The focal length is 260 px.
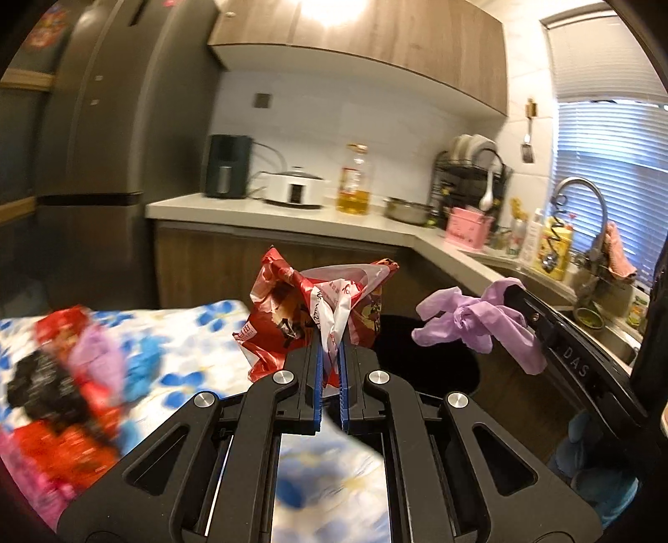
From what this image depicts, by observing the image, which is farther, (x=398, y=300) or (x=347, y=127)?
(x=347, y=127)

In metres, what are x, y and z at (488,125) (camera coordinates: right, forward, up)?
(0.935, 1.128, 0.832)

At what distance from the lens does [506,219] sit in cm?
104.2

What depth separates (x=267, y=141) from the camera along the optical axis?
1213mm

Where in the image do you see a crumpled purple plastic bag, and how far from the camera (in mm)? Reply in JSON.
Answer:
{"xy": [471, 325], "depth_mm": 169}

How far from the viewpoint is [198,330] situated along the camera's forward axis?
42.6 cm

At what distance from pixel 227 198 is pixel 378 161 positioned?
32.63 inches

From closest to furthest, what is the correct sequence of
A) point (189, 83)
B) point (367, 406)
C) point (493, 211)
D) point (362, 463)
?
point (367, 406) < point (362, 463) < point (189, 83) < point (493, 211)

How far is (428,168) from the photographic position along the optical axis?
4.501 feet

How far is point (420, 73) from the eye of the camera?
859 millimetres

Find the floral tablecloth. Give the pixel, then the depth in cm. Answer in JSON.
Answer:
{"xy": [196, 346], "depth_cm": 38.3}

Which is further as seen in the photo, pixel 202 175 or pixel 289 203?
pixel 202 175

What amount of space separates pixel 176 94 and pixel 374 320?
3.535ft

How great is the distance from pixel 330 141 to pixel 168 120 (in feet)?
2.76

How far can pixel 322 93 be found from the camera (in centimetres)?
116.4

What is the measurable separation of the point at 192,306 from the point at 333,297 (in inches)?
37.28

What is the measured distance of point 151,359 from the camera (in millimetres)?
264

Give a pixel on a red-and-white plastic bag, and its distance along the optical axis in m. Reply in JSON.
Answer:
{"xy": [292, 317], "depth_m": 0.137}

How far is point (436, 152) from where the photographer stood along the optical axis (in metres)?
1.34

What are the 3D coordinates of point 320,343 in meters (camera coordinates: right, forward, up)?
(-0.005, 0.103, -0.032)
